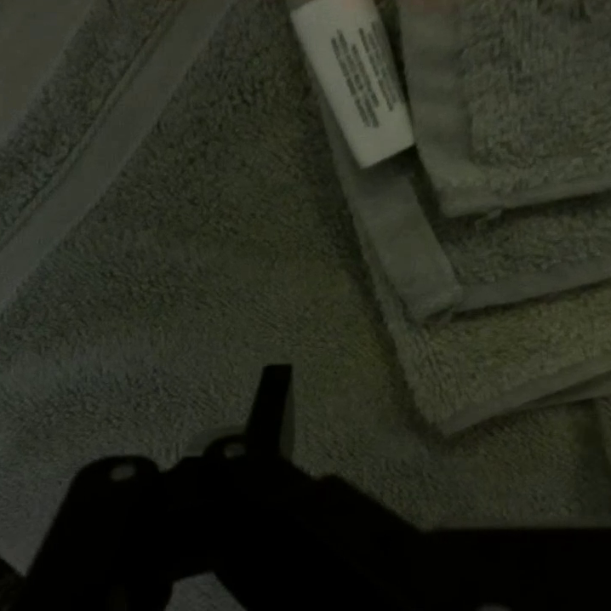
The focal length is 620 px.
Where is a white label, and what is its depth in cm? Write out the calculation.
Position in the image: (355, 80)
Edges: (320, 86), (392, 58)
Size in pixels = sqrt((392 - 320)^2 + (86 - 58)^2) = 77 px
Actual size: about 2.1 cm
Depth = focal length * actual size / size in pixels = 620 * 2.1 / 77 = 16.9 cm
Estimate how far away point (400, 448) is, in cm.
20.4
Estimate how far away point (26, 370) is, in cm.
20.6
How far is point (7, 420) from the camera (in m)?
0.20
